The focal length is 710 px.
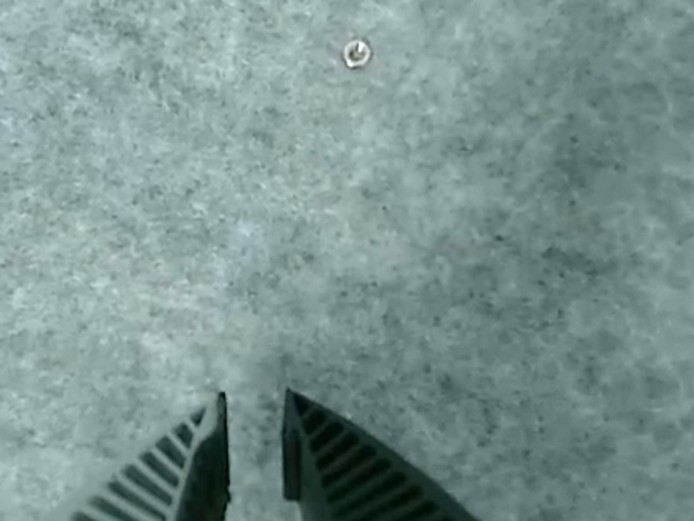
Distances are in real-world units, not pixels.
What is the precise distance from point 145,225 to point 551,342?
8.7 cm

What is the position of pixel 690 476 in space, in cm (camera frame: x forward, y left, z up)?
(15.4, -7.2, -4.6)

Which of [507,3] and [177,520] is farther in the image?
[507,3]

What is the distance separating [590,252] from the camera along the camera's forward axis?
6.02 inches

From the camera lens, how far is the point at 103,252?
0.462ft

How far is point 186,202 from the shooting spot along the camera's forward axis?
5.64 inches

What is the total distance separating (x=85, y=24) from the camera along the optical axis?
14.3 centimetres

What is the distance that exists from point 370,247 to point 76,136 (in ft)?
0.21

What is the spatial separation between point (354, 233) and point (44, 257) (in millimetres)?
63

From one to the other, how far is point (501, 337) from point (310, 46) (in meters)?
0.07

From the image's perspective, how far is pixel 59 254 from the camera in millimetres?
140

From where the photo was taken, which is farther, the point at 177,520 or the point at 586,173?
the point at 586,173

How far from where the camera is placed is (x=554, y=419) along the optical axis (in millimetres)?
150

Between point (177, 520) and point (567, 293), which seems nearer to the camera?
point (177, 520)

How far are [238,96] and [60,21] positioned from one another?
3.8cm

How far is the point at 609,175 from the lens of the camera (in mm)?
154

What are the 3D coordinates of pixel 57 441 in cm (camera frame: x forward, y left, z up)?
(13.9, 5.8, -3.6)

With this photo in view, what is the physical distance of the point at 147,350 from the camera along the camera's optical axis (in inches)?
5.57

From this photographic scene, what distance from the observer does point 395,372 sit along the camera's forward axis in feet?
0.48

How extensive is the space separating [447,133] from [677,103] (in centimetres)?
4.9

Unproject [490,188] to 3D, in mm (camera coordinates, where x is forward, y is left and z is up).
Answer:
(151, -30, 15)
